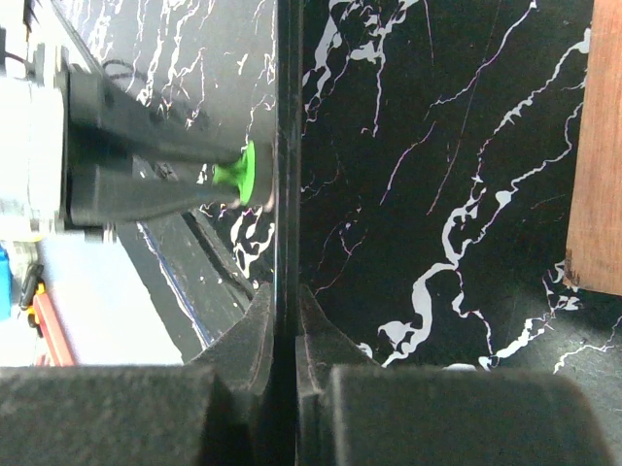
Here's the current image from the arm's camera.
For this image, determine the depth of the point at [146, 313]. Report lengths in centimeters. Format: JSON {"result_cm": 47.7}
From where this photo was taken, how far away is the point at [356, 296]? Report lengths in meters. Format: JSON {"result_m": 0.265}
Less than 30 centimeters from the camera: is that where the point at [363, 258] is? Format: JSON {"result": true}
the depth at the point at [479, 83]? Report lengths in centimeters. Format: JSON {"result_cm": 20.1}
